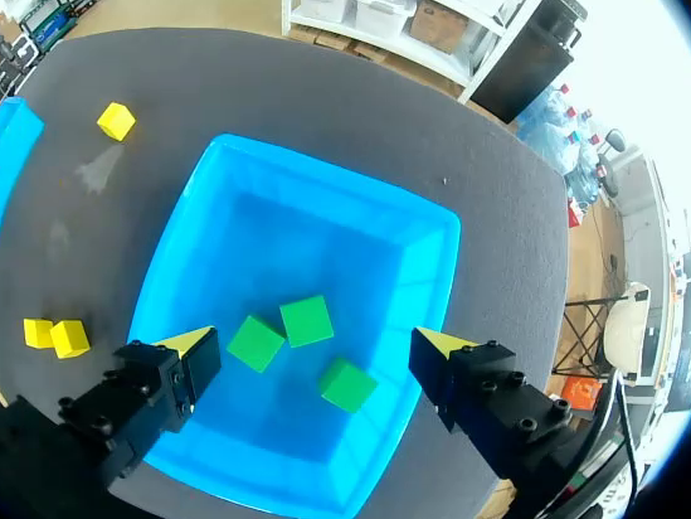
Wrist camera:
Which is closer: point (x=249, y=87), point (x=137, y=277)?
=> point (x=137, y=277)
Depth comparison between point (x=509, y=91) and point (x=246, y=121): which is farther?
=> point (x=509, y=91)
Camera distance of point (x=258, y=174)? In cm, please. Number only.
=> 16.5
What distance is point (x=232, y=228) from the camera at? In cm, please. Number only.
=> 19.7
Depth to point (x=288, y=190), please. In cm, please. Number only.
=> 17.7
